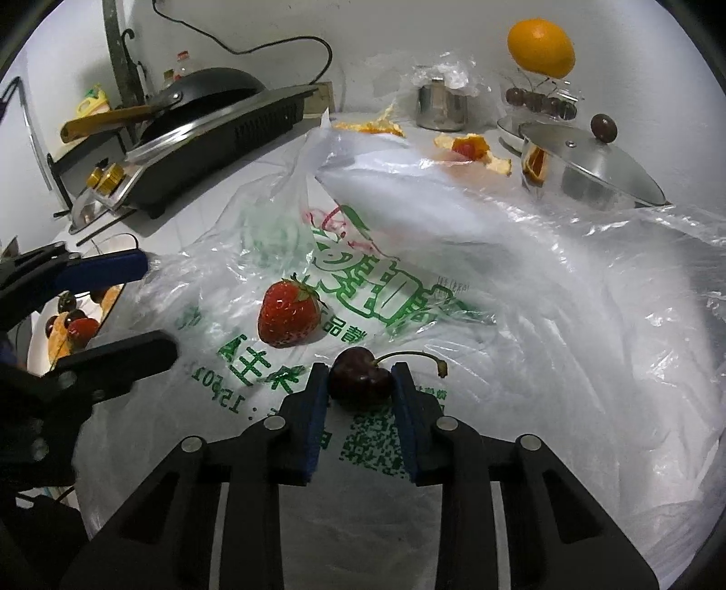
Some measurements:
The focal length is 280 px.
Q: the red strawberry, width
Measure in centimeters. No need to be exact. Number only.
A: 4
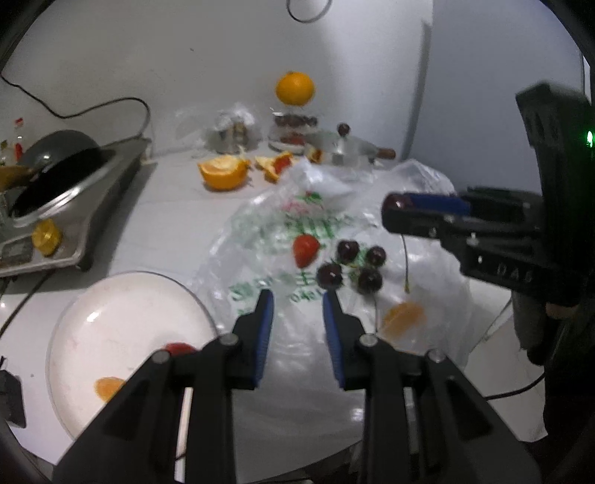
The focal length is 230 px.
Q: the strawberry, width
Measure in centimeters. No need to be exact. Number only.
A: 3
